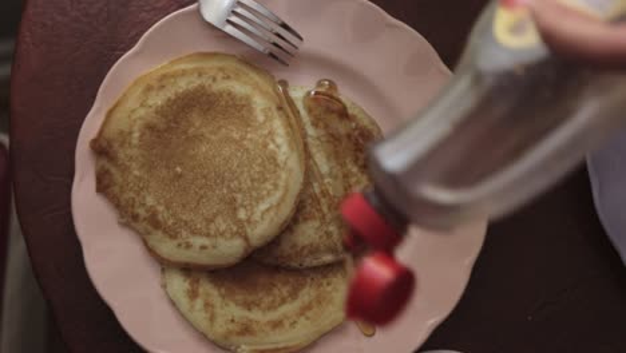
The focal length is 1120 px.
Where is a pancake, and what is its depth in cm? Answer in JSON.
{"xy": [201, 161], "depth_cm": 66.3}
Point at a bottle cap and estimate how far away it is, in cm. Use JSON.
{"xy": [379, 289], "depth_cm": 47.4}
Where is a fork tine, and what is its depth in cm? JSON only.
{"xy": [262, 31], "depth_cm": 67.2}
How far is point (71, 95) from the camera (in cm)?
67.6
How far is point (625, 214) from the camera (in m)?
0.67
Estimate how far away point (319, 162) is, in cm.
69.2
